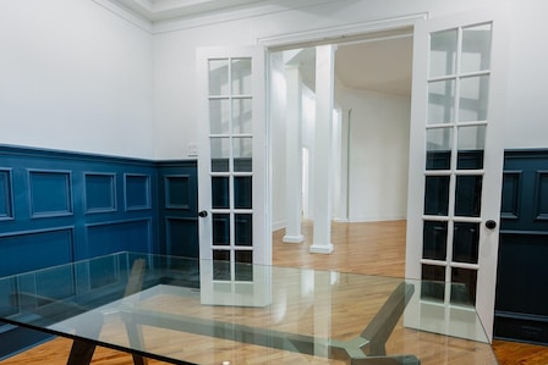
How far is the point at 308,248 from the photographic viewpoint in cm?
484

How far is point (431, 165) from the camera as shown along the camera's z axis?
7.17 ft

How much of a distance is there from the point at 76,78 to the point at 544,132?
3.23 metres

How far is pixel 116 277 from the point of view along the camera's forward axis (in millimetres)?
1658

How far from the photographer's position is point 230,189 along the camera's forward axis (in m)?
2.78

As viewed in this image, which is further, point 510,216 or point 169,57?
point 169,57

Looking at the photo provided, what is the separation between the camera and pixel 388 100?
781cm

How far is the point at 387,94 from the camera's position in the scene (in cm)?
780

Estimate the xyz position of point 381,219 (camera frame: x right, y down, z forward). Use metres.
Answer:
(2.61, 0.91, 7.74)

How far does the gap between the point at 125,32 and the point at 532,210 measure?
3387 millimetres

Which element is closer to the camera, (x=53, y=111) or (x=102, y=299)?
(x=102, y=299)

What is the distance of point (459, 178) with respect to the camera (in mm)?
2100

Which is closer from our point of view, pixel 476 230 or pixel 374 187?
pixel 476 230

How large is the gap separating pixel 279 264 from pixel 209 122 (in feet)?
6.13

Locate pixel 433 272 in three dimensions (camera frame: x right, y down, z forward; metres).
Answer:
(1.11, 0.63, 2.16)

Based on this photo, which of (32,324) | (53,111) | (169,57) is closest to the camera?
(32,324)

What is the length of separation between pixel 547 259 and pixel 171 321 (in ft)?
7.51

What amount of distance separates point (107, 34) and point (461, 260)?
315 cm

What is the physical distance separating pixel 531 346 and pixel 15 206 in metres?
3.40

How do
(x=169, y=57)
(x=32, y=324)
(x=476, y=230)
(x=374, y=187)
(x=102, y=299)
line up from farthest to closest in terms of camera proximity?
(x=374, y=187) > (x=169, y=57) > (x=476, y=230) > (x=102, y=299) > (x=32, y=324)

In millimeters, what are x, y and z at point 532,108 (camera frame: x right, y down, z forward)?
(1650, -469, 2029)

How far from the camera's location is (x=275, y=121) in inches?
222

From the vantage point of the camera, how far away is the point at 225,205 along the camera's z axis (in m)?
2.81
